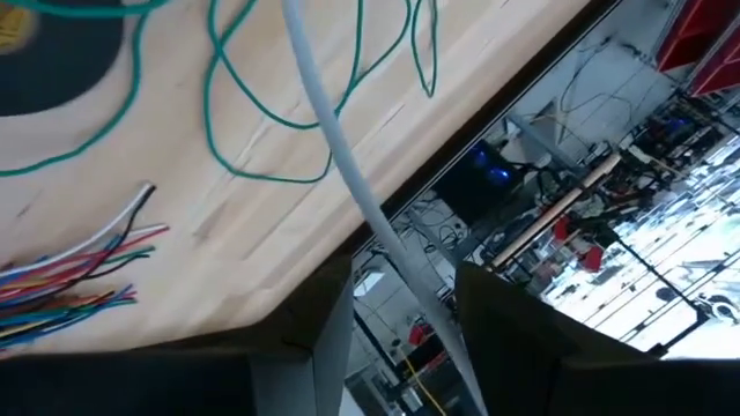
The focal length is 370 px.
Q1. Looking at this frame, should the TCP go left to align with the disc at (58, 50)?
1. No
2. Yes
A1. 2.

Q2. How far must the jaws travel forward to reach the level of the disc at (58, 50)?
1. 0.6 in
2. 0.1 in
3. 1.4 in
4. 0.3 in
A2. 3.

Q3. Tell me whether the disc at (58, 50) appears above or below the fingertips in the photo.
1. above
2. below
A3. 1.

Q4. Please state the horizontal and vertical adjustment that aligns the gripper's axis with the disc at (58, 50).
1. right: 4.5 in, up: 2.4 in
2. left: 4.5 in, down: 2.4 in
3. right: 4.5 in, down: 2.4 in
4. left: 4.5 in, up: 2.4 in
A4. 4.

